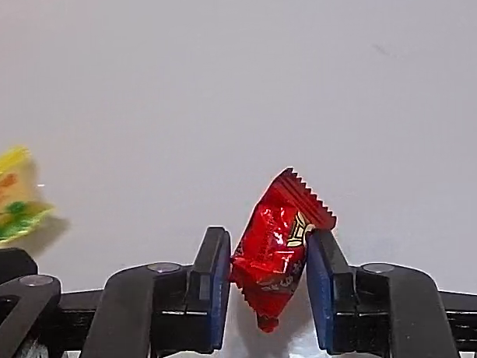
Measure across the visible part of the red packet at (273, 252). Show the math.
True size ≈ 3.2 cm
Edges: (246, 300), (310, 190)
Size in the image = √((310 − 246)² + (300 − 190)²) = 127 px
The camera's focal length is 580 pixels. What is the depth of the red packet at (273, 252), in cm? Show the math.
Distance = focal length × true size / size in the image = 580 × 3.2 / 127 = 14.6 cm
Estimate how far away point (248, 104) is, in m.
0.234
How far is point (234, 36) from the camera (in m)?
0.259
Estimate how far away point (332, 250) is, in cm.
11.9
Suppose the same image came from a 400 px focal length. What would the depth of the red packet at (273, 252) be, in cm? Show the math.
Distance = focal length × true size / size in the image = 400 × 3.2 / 127 = 10.1 cm
